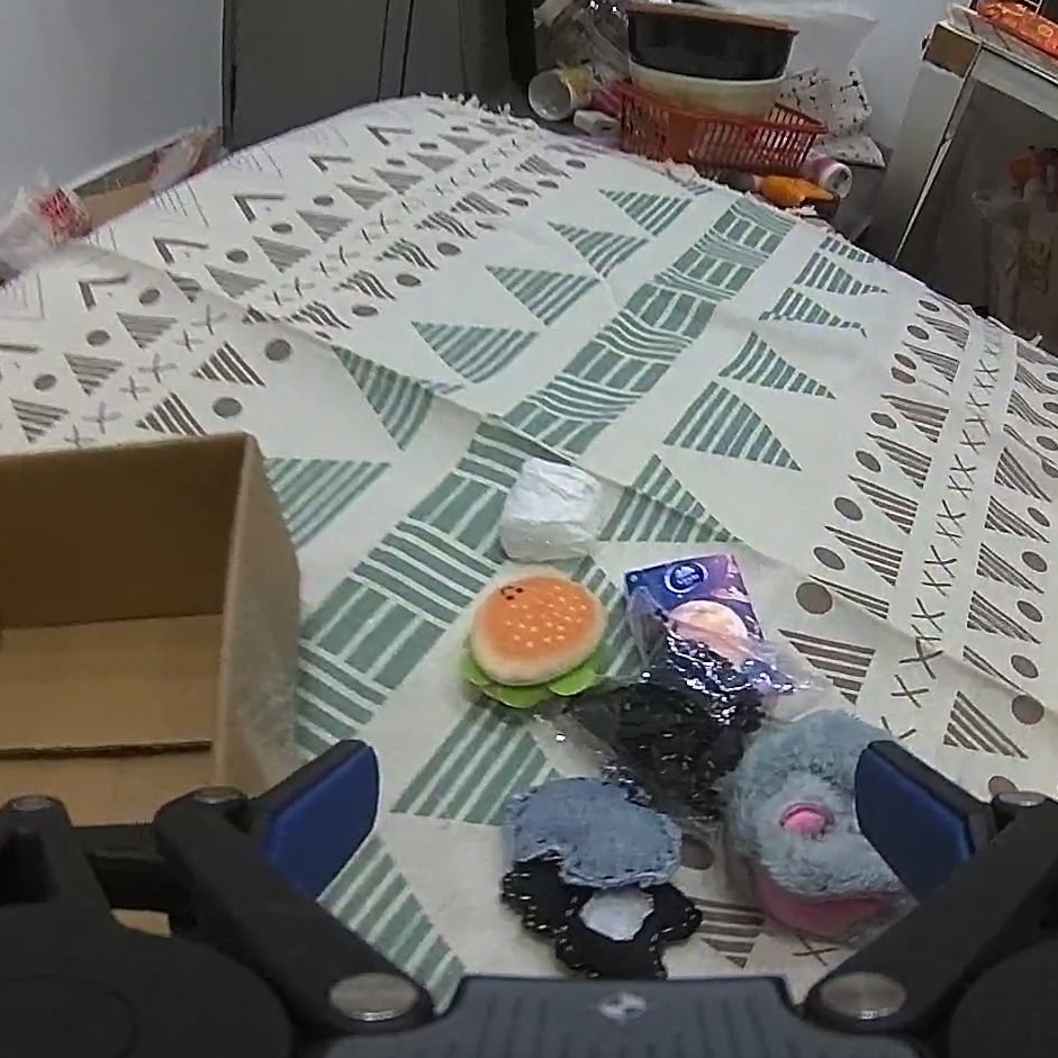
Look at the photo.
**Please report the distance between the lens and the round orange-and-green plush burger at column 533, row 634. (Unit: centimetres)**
Approximately 32.1 centimetres.

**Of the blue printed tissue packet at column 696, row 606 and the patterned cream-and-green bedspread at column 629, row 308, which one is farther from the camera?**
The patterned cream-and-green bedspread, I'd say.

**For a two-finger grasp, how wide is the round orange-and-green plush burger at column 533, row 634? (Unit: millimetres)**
roughly 50 millimetres

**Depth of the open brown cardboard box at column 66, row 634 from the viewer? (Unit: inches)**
I'd say 12.2 inches.

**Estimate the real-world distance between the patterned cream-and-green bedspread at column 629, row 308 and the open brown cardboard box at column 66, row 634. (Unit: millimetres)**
It comes to 395 millimetres.

